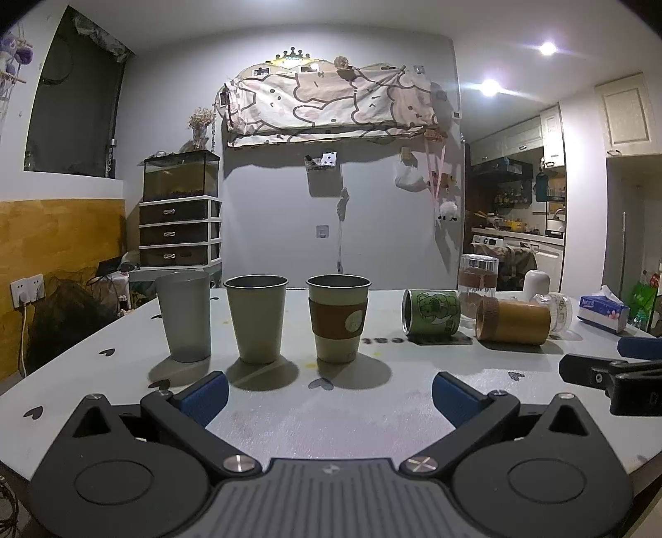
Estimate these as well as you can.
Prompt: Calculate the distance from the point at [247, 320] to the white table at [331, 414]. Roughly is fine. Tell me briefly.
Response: Roughly 15 centimeters.

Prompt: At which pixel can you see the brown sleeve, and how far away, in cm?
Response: [338, 318], 36 centimeters

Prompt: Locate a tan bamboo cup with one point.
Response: [513, 320]

